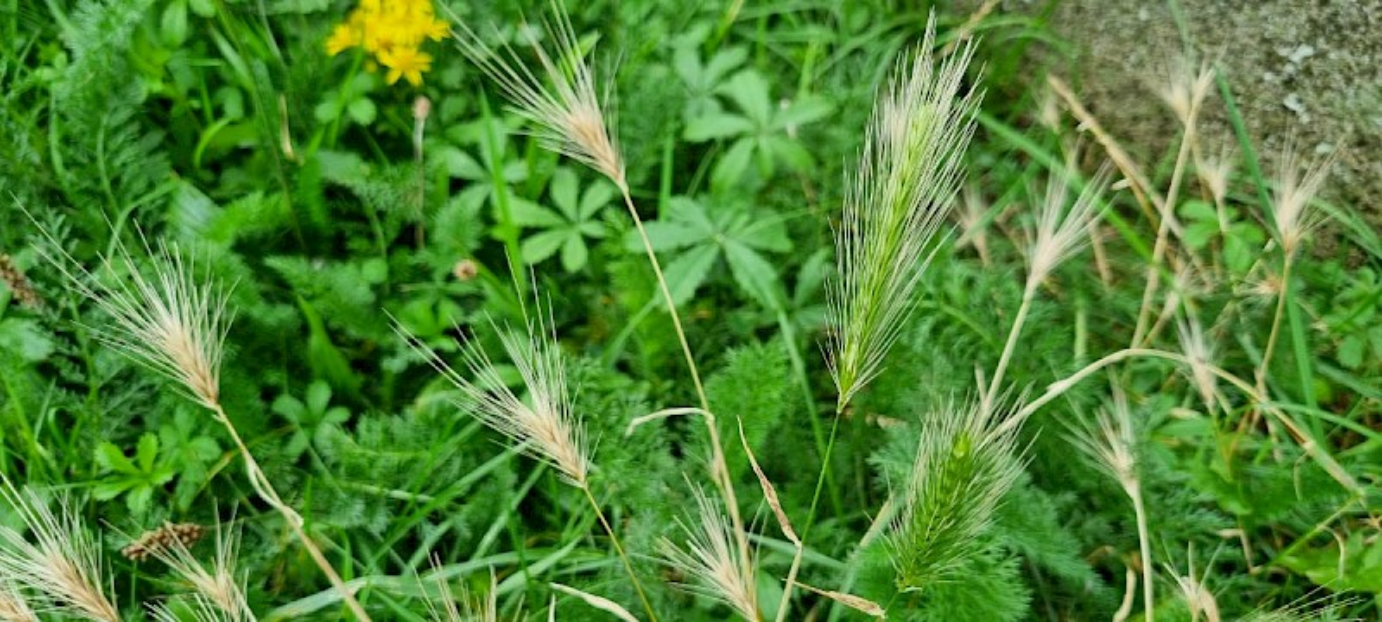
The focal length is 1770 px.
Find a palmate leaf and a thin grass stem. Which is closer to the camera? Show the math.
Palmate leaf: at (719, 244), depth: about 57.2 cm
Thin grass stem: at (690, 363), depth: about 44.2 cm
Depths: 44.2 < 57.2
Closer to the camera: thin grass stem
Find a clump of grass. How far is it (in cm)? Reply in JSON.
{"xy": [895, 209], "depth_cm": 38.8}
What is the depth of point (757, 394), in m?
0.52
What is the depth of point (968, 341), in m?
0.54
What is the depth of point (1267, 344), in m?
0.56
